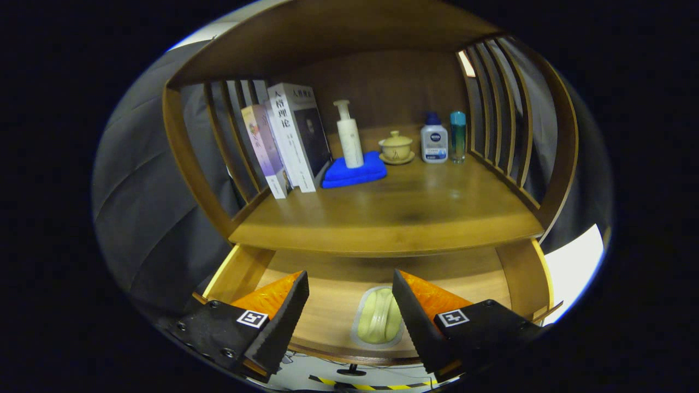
Verify: the teal bottle located at (458,135) has smaller depth from the camera than pixel (205,205).
[a] Yes [b] No

[b] No

Next, the distance between the counter located at (404,213) and the teal bottle located at (458,135).
[a] 457 mm [b] 783 mm [c] 155 mm [d] 266 mm

[d] 266 mm

is the blue cloth located at (355,172) further away than 100 mm from cam
[a] No [b] Yes

[b] Yes

